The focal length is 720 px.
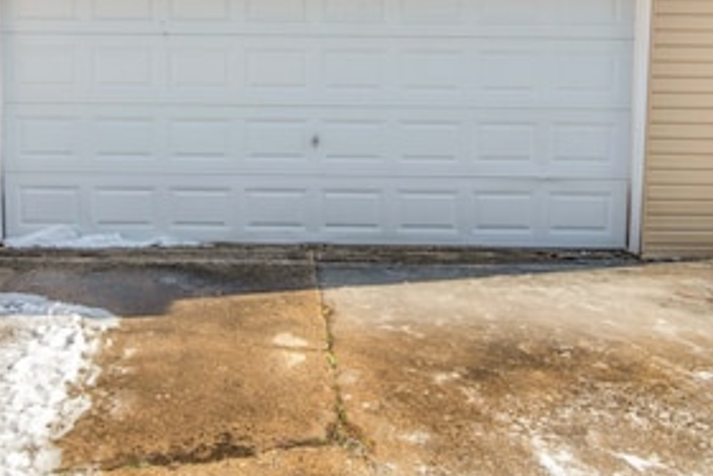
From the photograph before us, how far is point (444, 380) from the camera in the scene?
3400mm

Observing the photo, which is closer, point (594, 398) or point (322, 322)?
point (594, 398)

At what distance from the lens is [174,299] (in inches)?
173

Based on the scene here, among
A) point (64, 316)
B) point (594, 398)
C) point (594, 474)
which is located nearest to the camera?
point (594, 474)

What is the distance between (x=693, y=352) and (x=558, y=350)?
26.4 inches

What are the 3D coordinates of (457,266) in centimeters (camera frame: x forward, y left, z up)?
(539, -71, -17)

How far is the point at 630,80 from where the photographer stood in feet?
18.3

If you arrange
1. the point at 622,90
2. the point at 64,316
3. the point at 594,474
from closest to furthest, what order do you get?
the point at 594,474, the point at 64,316, the point at 622,90

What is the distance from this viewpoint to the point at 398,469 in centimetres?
263

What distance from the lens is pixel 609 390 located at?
3.37 m

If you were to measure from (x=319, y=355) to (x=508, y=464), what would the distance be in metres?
1.19

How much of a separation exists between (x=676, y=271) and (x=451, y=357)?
101 inches

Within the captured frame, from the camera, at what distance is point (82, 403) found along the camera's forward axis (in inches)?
118

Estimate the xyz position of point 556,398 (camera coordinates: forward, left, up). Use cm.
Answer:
(327, -83, -65)

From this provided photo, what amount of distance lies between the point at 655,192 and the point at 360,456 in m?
3.92

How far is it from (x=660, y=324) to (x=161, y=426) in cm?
283

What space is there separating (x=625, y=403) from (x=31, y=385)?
8.21ft

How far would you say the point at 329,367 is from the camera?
3480 mm

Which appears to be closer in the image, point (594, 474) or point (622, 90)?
point (594, 474)

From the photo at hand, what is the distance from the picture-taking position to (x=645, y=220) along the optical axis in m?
5.72

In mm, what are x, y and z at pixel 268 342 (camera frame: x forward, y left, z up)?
(3769, 457, -511)

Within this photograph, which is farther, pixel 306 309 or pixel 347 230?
pixel 347 230

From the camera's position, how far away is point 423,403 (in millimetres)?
3155
